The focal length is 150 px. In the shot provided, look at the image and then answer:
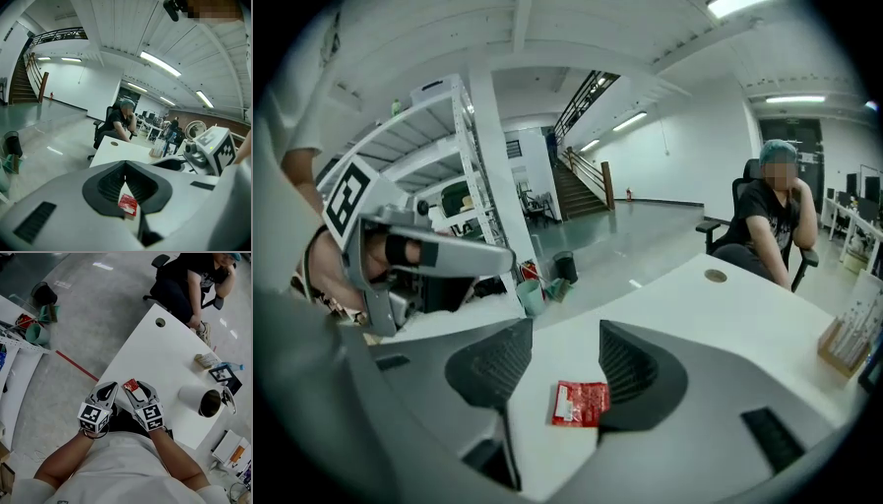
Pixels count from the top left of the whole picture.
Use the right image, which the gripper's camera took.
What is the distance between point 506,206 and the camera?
1236 mm

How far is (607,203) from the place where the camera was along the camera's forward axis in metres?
3.72

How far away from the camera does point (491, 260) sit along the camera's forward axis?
0.381 ft

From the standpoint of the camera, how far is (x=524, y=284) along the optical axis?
132.2cm

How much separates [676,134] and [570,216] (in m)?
3.20

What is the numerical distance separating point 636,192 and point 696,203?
6.307 ft

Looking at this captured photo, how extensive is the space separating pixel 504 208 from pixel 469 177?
0.50m

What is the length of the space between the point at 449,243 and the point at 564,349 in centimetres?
23.1

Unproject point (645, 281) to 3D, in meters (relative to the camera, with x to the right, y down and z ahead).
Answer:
(0.866, 0.358, 1.481)

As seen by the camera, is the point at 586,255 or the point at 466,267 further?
the point at 586,255

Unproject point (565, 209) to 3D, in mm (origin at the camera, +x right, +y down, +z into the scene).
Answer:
(-29, -938, 3475)

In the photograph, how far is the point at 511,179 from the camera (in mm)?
1196

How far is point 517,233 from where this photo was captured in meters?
1.33

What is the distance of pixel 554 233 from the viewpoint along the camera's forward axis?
8.829 feet

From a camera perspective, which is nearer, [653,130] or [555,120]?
[653,130]

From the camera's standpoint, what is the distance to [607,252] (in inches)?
76.72

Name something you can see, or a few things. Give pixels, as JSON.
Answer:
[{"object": "tea bag", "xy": [580, 403]}]

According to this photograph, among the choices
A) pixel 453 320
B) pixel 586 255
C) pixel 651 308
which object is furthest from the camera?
pixel 586 255
